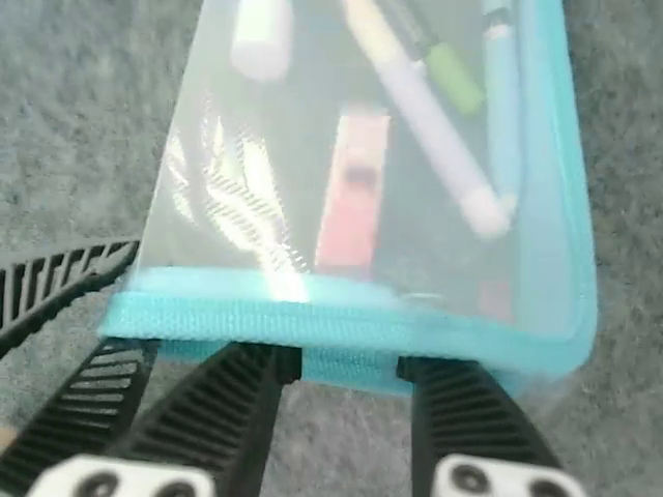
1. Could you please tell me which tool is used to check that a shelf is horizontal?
A spirit level
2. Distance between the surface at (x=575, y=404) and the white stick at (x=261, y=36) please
228 mm
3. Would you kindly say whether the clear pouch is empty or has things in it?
It has things in it
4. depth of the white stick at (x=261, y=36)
186 mm
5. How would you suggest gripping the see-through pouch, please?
Gently pinch its fabric edge
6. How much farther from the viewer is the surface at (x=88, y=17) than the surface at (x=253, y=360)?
89 mm
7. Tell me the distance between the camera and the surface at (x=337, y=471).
245 mm
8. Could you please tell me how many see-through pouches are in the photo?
Just one
